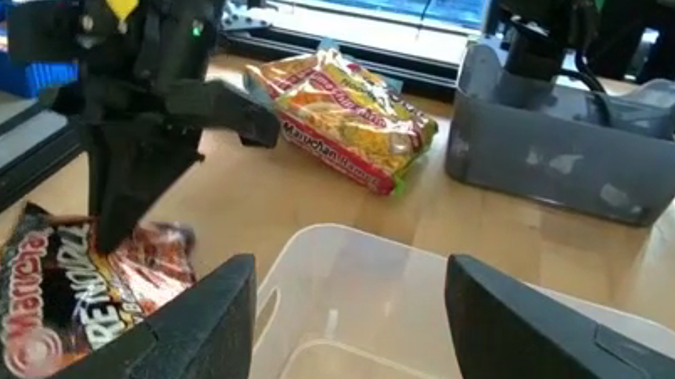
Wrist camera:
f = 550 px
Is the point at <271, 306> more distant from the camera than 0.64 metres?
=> No.
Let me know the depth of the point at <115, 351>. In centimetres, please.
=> Approx. 6.5 centimetres.
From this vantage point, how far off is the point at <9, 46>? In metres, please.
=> Approx. 0.257 metres.
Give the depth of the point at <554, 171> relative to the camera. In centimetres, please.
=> Approx. 45.2 centimetres.
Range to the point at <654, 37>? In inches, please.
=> Approx. 38.5 inches.
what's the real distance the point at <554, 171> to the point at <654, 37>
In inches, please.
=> Approx. 27.3 inches.
